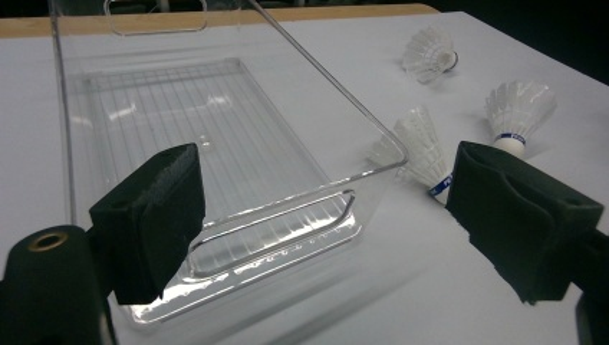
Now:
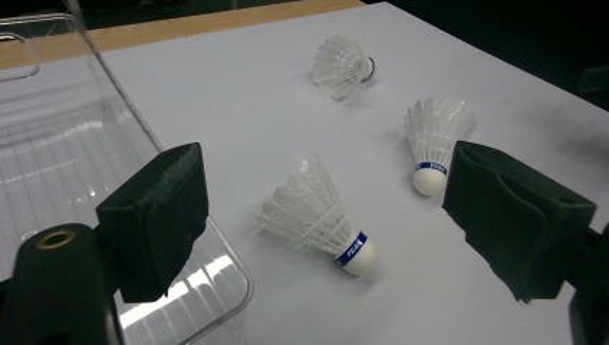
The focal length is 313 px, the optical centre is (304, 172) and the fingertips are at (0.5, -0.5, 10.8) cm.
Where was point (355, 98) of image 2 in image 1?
[438, 84]
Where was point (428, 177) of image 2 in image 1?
[509, 145]
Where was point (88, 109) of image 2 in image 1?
[229, 63]
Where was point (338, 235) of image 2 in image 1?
[435, 168]
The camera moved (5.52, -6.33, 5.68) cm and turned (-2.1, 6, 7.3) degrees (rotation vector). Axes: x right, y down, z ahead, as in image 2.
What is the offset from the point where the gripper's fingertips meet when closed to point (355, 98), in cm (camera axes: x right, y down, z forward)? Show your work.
In image 1: (438, 84)
Lens distortion: small
Without the rotation = (438, 84) rotated by (2.1, -6, -7.3) degrees = (390, 61)
Shift in y = 61 - 98 = -37 px
Pixels from centre = 61 - 172 = -111 px
Depth = (focal length * move down - pixels from centre * move ahead) / shift = (313 * (-6.33) - (-111) * 5.68) / (-37) = (-1981.29 - (-630.48)) / (-37) = -1350.81 / (-37) = 36.5 cm
Right of the camera = (x - centre x) * depth / focal length = (355 - 304) * 36.5 / 313 = 5.9 cm
Down from the camera = (y - centre y) * depth / focal length = (98 - 172) * 36.5 / 313 = -8.6 cm
Offset = (right, down, depth) - fingertips = (5.9, -8.6, 36.5) - (0.5, -0.5, 10.8) = (5.4, -8.1, 25.7) cm
Would closing now pinch that exact spot? no
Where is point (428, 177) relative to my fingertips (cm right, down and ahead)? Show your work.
In image 1: (509, 145)
Lens distortion: small
Without the rotation = (509, 145) rotated by (2.1, -6, -7.3) degrees = (461, 113)
Shift in y = 113 - 177 = -64 px
Pixels from centre = 113 - 172 = -59 px
Depth = (focal length * move down - pixels from centre * move ahead) / shift = (313 * (-6.33) - (-59) * 5.68) / (-64) = (-1981.29 - (-335.12)) / (-64) = -1646.17 / (-64) = 25.7 cm
Right of the camera = (x - centre x) * depth / focal length = (428 - 304) * 25.7 / 313 = 10.2 cm
Down from the camera = (y - centre y) * depth / focal length = (177 - 172) * 25.7 / 313 = 0.4 cm
Offset = (right, down, depth) - fingertips = (10.2, 0.4, 25.7) - (0.5, -0.5, 10.8) = (9.7, 0.9, 14.9) cm
Would closing now pinch that exact spot? no
